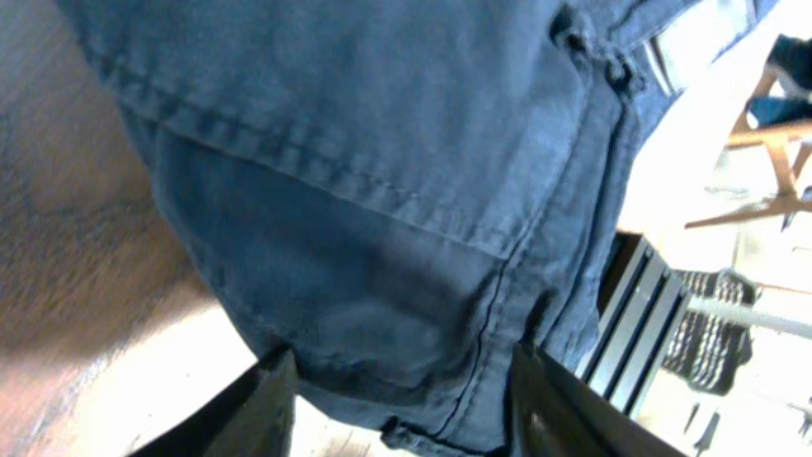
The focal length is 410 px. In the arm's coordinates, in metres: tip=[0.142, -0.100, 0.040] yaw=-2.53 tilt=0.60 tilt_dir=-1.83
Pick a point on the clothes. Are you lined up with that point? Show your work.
Clothes: pixel (382, 191)
Where the gripper would land, going straight down: (397, 374)
Offset right in the image: about -0.007 m
Offset up in the image: about 0.043 m
Image right, in the arm's axes = (cos(yaw), sin(yaw)) = (cos(-2.53), sin(-2.53)) = (-0.819, -0.574)
Image up, in the arm's axes = (-sin(yaw), cos(yaw)) = (0.574, -0.819)
Move = offset right * image right + offset up * image up = -0.007 * (-0.819, -0.574) + 0.043 * (0.574, -0.819) = (0.030, -0.031) m
Goal = tip + move = (0.142, -0.100) + (0.030, -0.031) = (0.172, -0.131) m
Distance to move = sqrt(0.030^2 + (-0.031)^2) = 0.043 m
Lined up (within 0.02 m)? 0.043 >= 0.02, so no
